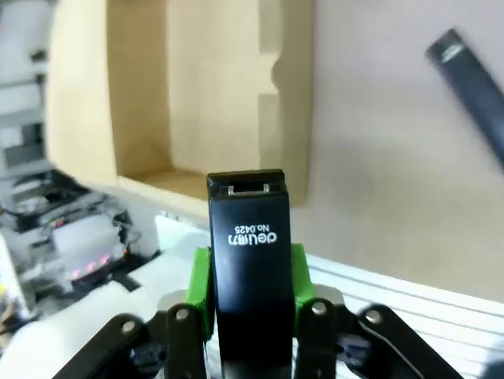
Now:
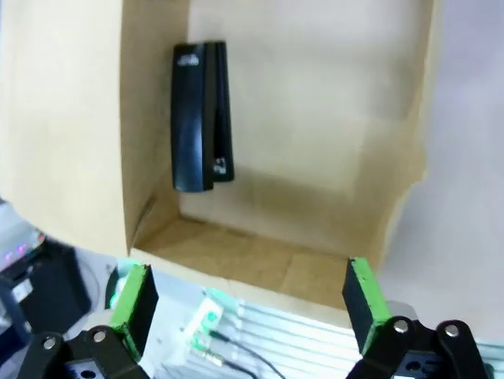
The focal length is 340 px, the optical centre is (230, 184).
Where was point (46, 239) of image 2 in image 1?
[128, 252]
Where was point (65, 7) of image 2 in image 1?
[82, 16]
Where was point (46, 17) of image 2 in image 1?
[73, 24]
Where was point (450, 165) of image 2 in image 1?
[367, 90]
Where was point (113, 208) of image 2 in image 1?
[109, 145]
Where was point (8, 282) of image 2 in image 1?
[86, 287]
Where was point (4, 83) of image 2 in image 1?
[55, 75]
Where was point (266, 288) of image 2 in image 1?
[201, 197]
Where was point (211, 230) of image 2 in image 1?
[193, 174]
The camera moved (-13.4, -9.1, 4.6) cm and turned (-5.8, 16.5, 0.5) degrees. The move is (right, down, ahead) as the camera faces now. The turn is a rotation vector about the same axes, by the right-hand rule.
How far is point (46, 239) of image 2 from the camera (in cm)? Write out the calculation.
Same point in image 1: (128, 252)
Lens distortion: too large to triangulate
Depth ≈ 192.2 cm
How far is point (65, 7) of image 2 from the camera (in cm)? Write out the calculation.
Same point in image 1: (82, 16)
Lens distortion: too large to triangulate
Depth ≈ 19.6 cm
